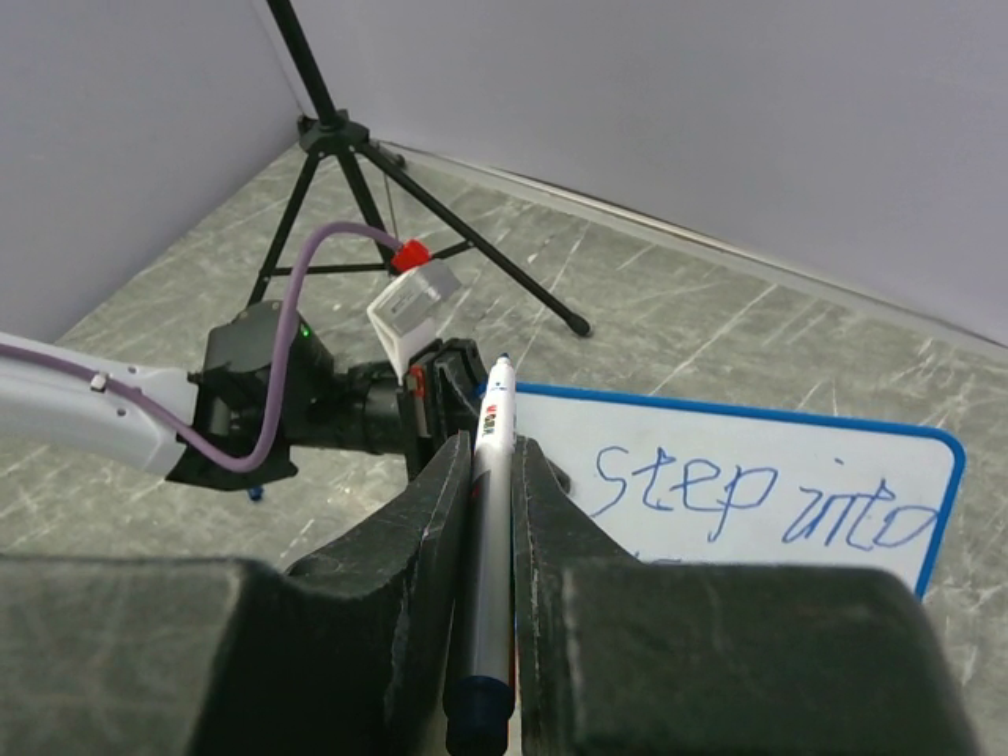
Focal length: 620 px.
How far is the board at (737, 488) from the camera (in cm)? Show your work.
Physical size ≈ 23.2 cm
Edge pixels: (562, 468), (949, 514)
Size in pixels = √((949 - 562)² + (514 - 468)²) = 390 px
Depth = focal length · physical size / size in pixels = 620 · 23.2 / 390 = 36.9 cm
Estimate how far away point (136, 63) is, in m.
0.817
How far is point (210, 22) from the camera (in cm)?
87.5
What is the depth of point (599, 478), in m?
0.409
